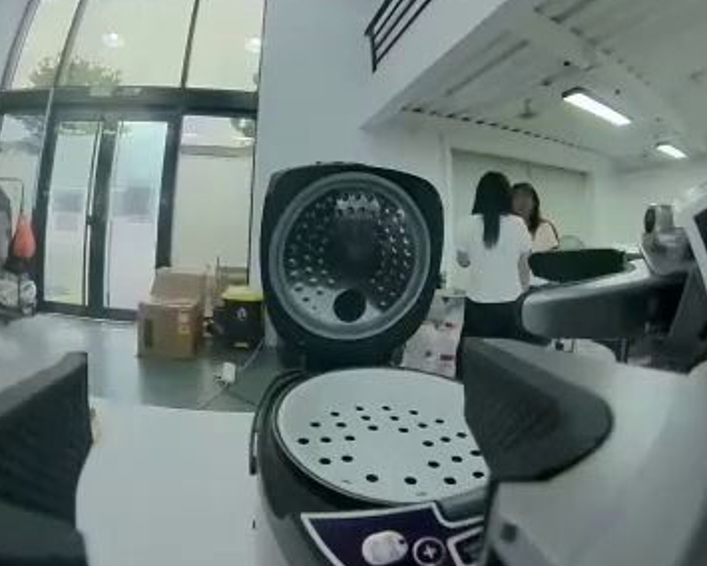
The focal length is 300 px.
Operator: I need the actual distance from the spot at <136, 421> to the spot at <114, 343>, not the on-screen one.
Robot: 254 cm
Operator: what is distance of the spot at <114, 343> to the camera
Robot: 229 cm
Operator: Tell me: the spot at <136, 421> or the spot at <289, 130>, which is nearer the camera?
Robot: the spot at <136, 421>
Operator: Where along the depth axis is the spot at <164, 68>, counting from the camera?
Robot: 240 cm
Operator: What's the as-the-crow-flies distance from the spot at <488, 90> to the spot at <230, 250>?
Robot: 322 cm
